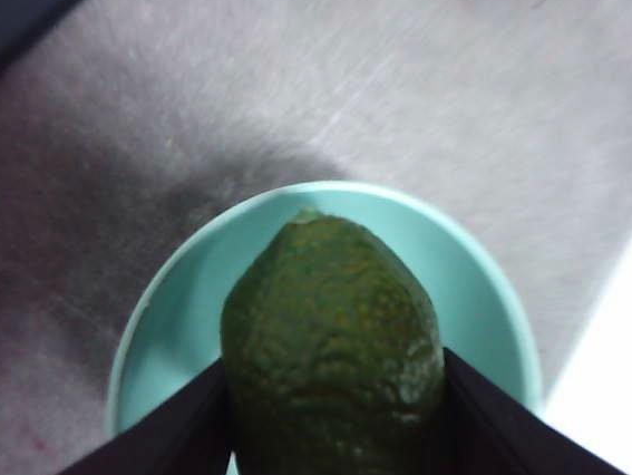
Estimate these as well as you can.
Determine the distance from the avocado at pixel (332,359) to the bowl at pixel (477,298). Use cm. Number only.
9.5

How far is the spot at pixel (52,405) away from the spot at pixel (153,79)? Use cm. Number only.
12.0

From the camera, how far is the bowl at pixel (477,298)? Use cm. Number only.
16.3

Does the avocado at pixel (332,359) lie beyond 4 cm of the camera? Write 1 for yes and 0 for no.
1

